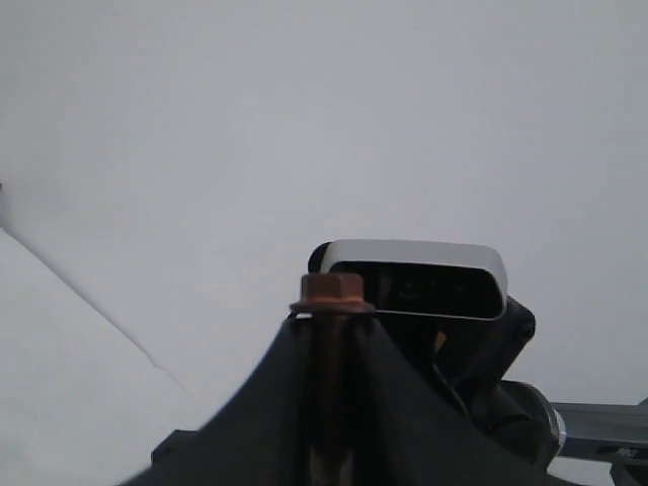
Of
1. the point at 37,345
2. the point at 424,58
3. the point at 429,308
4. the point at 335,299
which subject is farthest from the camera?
the point at 424,58

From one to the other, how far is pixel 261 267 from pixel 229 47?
312 millimetres

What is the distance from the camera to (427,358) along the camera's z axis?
0.18 m

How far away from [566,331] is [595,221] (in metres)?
0.15

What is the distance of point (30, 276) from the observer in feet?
2.31

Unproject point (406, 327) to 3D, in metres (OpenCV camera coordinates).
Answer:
(0.030, 0.039, 0.183)

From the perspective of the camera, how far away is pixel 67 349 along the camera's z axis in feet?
2.06

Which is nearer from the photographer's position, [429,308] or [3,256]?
[429,308]

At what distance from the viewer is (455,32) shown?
2.165 feet

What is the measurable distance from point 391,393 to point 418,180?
0.62 metres

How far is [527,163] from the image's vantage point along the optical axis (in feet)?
2.19

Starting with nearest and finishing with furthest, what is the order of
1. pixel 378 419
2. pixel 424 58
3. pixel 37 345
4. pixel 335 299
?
pixel 378 419, pixel 335 299, pixel 37 345, pixel 424 58

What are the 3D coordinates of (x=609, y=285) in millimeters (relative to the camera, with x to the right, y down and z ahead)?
(380, 85, 676)

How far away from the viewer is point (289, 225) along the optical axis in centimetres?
71.1

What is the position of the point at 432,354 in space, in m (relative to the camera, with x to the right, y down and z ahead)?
(0.039, 0.048, 0.182)

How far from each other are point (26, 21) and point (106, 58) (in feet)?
0.42

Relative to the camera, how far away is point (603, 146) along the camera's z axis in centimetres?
65.4

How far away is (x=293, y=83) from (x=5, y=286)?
1.502 feet

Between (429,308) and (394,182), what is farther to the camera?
(394,182)

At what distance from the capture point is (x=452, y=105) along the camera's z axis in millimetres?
670

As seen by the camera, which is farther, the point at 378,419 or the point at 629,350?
the point at 629,350

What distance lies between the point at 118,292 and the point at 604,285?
683mm

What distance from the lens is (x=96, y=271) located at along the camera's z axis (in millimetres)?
745
